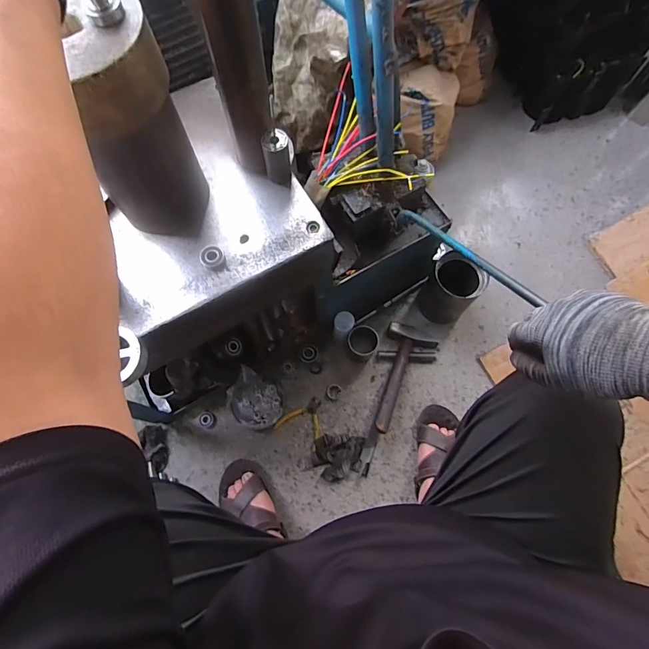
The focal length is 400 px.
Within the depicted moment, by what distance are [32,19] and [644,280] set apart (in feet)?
4.09

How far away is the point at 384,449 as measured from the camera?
3.004ft

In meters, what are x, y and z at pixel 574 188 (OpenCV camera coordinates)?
(0.731, -0.399, 1.163)

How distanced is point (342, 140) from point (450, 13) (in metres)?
0.56

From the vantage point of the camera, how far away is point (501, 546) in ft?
1.45

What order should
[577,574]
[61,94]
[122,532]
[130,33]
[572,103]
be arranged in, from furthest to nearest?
[572,103] > [577,574] > [130,33] > [61,94] > [122,532]

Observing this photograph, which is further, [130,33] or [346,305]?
[346,305]

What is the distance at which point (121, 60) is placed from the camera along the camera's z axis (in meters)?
0.36

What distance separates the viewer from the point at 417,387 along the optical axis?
958mm

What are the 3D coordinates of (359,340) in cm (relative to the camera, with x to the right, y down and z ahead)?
(8.6, 4.0, 97.2)

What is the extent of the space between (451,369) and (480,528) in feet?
1.78

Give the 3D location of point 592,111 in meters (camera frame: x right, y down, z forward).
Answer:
(0.843, -0.669, 1.248)

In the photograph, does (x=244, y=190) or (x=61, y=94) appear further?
(x=244, y=190)

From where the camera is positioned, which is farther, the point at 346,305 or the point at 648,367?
the point at 346,305

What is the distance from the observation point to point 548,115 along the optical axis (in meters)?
1.18

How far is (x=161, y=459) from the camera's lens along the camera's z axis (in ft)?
2.91

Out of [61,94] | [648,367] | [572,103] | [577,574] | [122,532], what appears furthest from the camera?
[572,103]

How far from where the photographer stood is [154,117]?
427 mm

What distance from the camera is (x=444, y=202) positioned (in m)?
1.13

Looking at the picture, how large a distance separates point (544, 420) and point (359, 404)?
1.696ft

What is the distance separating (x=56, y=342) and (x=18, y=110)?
0.446 ft

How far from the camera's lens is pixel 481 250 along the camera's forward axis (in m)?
1.09

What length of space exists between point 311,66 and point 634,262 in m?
0.94
